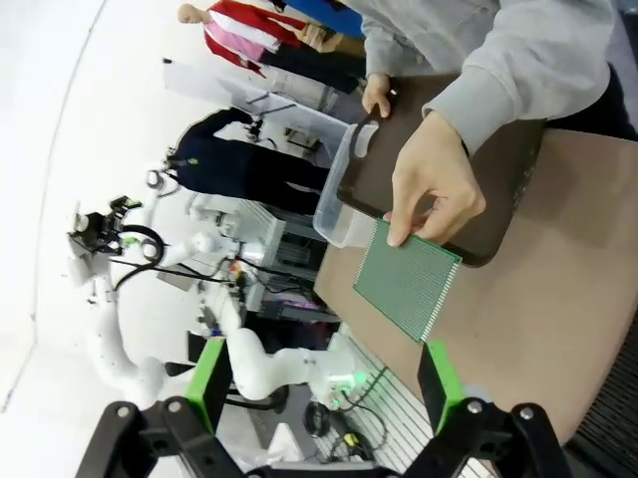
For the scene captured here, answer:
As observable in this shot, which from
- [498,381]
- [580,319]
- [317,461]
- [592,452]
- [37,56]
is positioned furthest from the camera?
[37,56]

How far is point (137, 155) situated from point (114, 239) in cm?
237.9

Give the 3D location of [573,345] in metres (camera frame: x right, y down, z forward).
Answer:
(0.386, 0.146, 0.428)

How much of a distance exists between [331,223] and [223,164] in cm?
110.4

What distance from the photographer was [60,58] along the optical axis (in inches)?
85.20

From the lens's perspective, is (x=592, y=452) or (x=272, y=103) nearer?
(x=592, y=452)

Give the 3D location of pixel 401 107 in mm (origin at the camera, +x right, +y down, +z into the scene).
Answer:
(165, -282, 659)

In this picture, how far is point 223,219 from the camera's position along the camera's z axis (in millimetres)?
2707

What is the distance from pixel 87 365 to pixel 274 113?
301.0 cm

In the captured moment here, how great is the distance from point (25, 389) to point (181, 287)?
183.8cm

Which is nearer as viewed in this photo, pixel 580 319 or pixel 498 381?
pixel 580 319

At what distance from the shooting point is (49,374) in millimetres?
2540

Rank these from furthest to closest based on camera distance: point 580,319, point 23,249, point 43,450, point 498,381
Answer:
point 23,249
point 43,450
point 498,381
point 580,319

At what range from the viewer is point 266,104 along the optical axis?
2.02 m

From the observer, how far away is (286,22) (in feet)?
7.22

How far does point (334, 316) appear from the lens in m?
2.42

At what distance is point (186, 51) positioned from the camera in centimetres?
263.0

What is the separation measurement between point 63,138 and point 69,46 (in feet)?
2.75

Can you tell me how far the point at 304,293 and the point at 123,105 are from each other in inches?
86.88

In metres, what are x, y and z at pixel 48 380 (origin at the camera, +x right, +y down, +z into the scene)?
(-2.501, 1.227, 2.461)

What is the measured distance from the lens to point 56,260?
2668 millimetres

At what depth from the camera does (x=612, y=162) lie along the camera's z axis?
16.30 inches

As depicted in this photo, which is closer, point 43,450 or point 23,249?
point 43,450
